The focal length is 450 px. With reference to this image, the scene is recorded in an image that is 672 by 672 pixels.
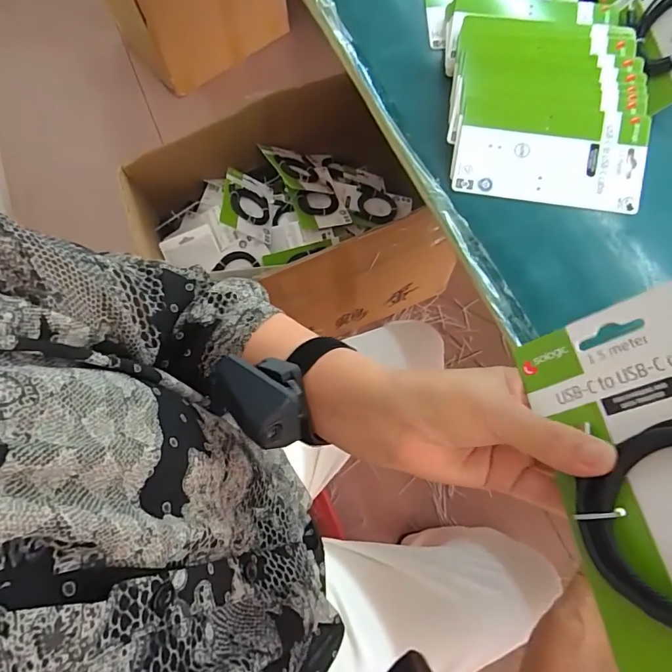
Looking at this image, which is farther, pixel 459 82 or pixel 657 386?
pixel 459 82

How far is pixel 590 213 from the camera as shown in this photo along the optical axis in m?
0.443

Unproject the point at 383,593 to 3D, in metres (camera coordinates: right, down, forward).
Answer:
(0.055, 0.296, 0.511)

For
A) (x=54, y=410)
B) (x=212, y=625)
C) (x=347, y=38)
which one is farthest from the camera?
(x=347, y=38)

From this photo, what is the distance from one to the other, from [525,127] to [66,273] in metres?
0.443

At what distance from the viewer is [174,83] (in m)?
1.479

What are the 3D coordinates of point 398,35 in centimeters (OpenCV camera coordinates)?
(7.6, -36.6, 54.3)

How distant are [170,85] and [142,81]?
0.100m

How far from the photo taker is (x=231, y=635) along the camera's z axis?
0.241 m

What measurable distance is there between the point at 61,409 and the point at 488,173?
0.432m

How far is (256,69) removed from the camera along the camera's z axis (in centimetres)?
164.3

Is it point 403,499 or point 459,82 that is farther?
point 403,499

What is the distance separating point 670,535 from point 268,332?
0.245 m

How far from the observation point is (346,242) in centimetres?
74.6

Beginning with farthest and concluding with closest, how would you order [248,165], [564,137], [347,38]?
[248,165] → [347,38] → [564,137]

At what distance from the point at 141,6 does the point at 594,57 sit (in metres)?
1.271

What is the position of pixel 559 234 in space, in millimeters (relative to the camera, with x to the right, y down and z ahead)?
(217, -99, 433)

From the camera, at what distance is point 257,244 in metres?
0.828

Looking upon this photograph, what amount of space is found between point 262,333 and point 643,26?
53.8 cm

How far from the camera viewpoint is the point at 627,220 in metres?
0.442

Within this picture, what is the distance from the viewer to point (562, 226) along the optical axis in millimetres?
436

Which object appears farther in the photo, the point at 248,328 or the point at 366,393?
the point at 248,328

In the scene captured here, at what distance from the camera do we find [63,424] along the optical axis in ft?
0.618
